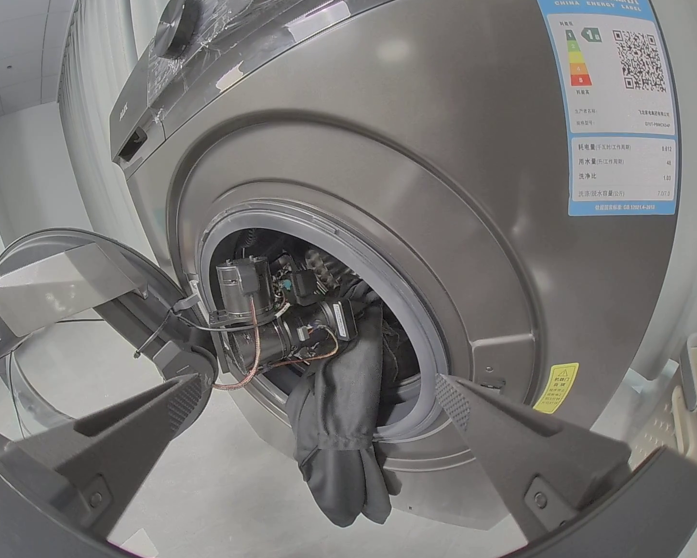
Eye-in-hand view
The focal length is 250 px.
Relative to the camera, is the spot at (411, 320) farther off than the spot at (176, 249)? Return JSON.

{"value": false}

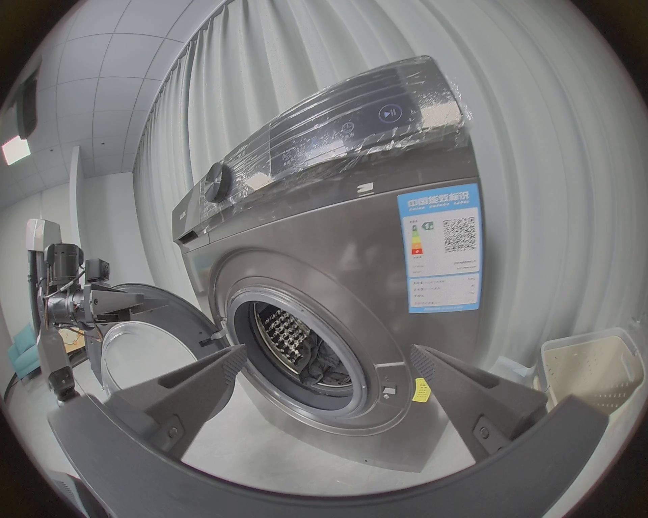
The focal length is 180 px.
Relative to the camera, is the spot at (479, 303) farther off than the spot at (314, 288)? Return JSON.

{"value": false}

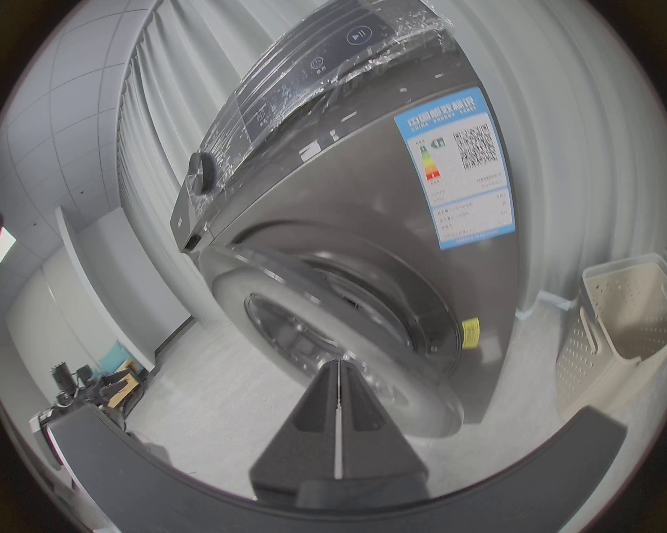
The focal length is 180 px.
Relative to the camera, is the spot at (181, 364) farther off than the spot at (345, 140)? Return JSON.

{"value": true}

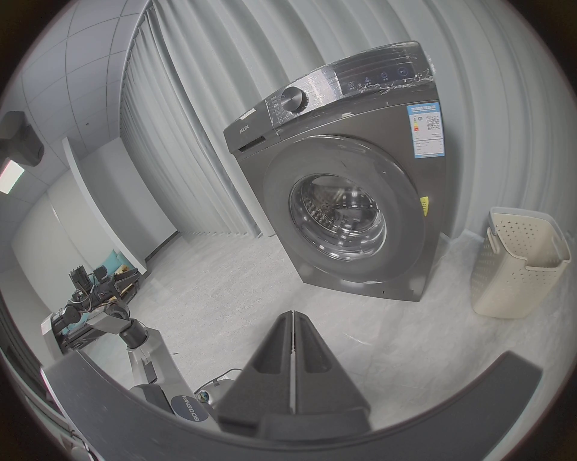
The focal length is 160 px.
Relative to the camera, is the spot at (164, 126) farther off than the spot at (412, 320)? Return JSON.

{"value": true}

